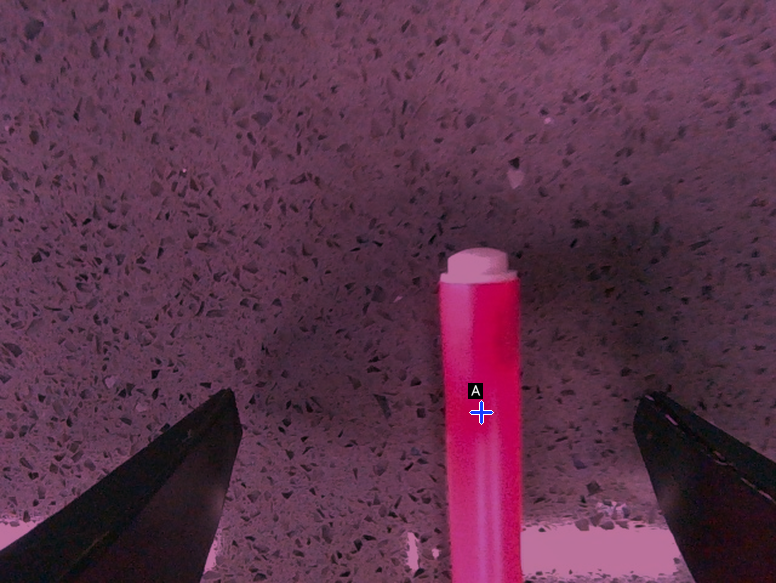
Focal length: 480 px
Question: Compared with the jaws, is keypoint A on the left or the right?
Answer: Going by the photo, right.

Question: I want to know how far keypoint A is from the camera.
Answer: It's roughly 9.2 cm from the lens.

